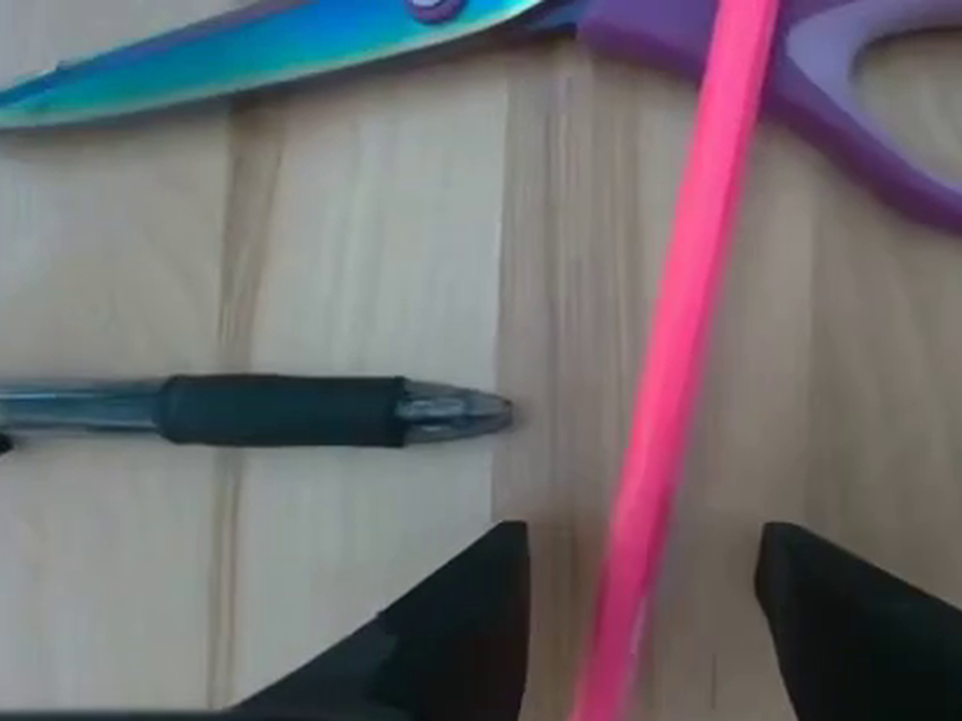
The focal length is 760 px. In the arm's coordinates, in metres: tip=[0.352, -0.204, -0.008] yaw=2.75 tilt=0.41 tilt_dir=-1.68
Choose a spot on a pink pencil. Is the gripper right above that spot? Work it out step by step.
Pink pencil: pixel (671, 397)
Going straight down, the gripper lands at: (652, 558)
Offset right in the image ≈ 0.003 m
Offset up in the image ≈ 0.023 m
Image right, in the arm's axes = (cos(yaw), sin(yaw)) = (cos(2.75), sin(2.75)) = (-0.924, 0.382)
Image up, in the arm's axes = (-sin(yaw), cos(yaw)) = (-0.382, -0.924)
Move = offset right × image right + offset up × image up = 0.003 × (-0.924, 0.382) + 0.023 × (-0.382, -0.924) = (-0.012, -0.020) m
New position = tip + move = (0.352, -0.204) + (-0.012, -0.020) = (0.340, -0.224) m
Distance to move = √((-0.012)² + (-0.020)²) = 0.023 m
Lined up (within 0.02 m)? 0.023 ≥ 0.02, so no
